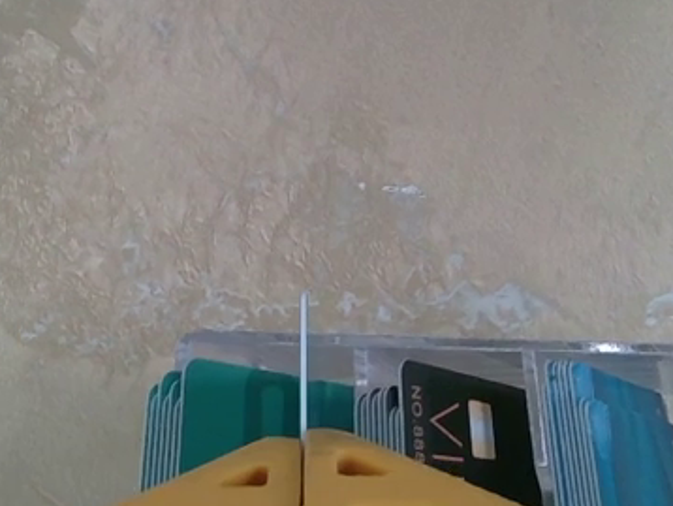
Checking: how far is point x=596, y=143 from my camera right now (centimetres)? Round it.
Roughly 22 cm.
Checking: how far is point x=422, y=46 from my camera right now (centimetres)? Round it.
Roughly 23 cm.
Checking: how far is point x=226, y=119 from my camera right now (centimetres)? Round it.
Roughly 23 cm.
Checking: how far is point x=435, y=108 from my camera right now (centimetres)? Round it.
Roughly 23 cm.
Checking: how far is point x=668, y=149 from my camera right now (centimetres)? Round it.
Roughly 22 cm.
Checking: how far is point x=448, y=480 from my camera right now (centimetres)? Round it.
Roughly 8 cm.
